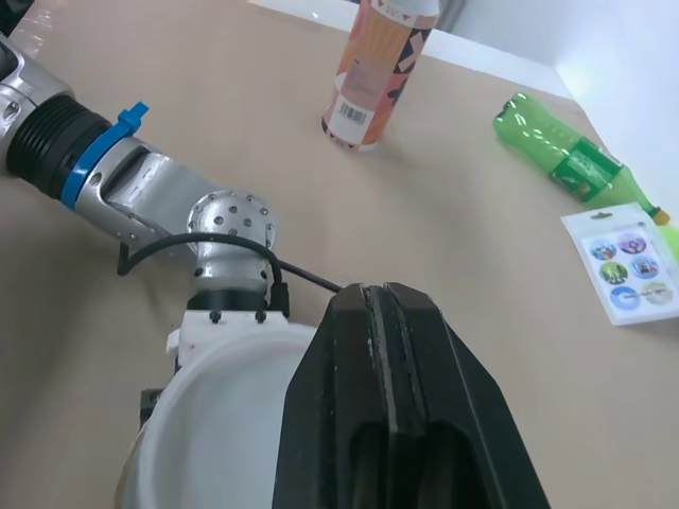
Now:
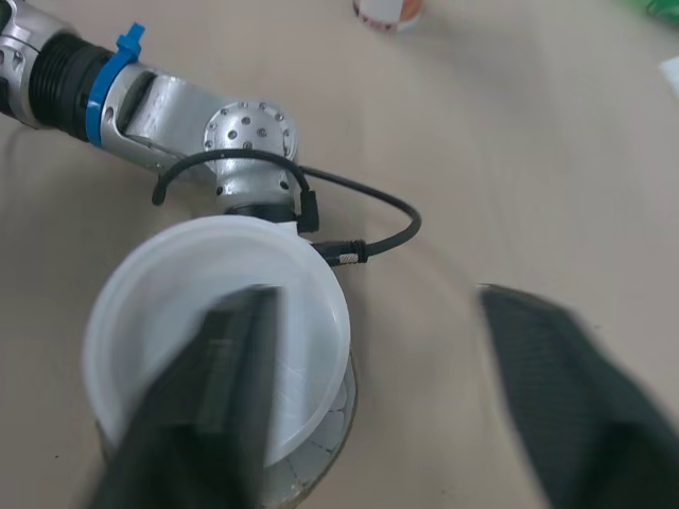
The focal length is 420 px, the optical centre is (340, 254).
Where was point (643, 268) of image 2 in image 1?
[556, 387]
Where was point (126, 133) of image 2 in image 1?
[108, 199]
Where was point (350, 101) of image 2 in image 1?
[315, 203]
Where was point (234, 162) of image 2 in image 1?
[218, 246]
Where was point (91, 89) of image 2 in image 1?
[83, 153]
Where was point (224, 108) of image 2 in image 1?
[212, 194]
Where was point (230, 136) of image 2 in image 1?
[217, 221]
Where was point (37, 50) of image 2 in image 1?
[36, 105]
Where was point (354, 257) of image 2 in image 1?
hidden
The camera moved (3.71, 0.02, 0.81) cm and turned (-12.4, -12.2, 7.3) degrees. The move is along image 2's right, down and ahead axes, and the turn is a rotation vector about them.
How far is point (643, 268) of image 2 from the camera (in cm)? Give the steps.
Match in image 1: (556, 387)
Lens distortion: small
Corrected for the turn = (556, 387) rotated by (12.4, 12.2, -7.3) degrees = (685, 267)
Shift in x = 685 - 643 = 42 px
Pixels from centre = 685 - 340 = 345 px
Depth = (focal length * move right - pixels from centre * move ahead) / shift = (420 * 3.71 - 345 * 0.81) / 42 = (1558.2 - 279.45) / 42 = 1278.75 / 42 = 30.4 cm
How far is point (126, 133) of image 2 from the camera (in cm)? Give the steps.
Match in image 1: (108, 199)
Lens distortion: small
Corrected for the turn = (108, 199) rotated by (12.4, 12.2, -7.3) degrees = (196, 136)
Shift in x = 196 - 126 = 70 px
Pixels from centre = 196 - 340 = -144 px
Depth = (focal length * move right - pixels from centre * move ahead) / shift = (420 * 3.71 - (-144) * 0.81) / 70 = (1558.2 - (-116.64)) / 70 = 1674.84 / 70 = 23.9 cm
